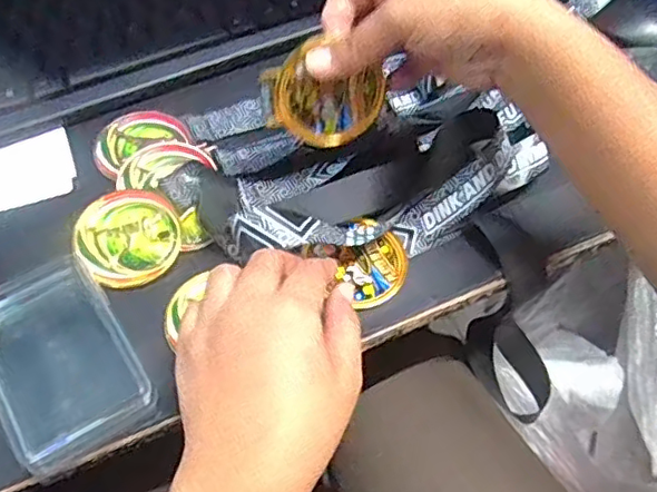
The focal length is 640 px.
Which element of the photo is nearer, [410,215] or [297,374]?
[297,374]

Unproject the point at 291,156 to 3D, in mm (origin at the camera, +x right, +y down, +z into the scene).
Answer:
(-25, -60, 430)

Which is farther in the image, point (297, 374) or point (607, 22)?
point (607, 22)

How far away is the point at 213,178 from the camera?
40.2 centimetres

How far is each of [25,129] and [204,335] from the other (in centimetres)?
23.4

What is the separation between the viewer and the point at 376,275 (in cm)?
38.5

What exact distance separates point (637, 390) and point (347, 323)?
40.5cm

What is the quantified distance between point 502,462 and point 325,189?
0.242 m

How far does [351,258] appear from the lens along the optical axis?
1.277ft

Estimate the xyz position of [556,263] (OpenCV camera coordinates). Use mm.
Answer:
(143, 11, 403)

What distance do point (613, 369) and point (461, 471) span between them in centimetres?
32.2

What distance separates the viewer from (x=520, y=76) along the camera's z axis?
1.029 feet

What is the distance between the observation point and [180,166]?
41.2 cm

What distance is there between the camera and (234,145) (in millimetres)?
432

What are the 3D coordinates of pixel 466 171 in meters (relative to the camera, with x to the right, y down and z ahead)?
(0.083, -0.045, 0.386)

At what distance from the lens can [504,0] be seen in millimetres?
300

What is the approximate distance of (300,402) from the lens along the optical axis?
272mm

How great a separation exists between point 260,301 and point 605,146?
0.590 feet

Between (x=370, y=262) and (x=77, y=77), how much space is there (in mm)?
242

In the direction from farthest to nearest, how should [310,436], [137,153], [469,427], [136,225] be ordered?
[469,427] > [137,153] > [136,225] > [310,436]

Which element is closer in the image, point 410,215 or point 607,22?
point 410,215

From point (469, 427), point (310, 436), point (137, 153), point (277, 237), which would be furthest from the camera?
point (469, 427)

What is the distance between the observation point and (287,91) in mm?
363
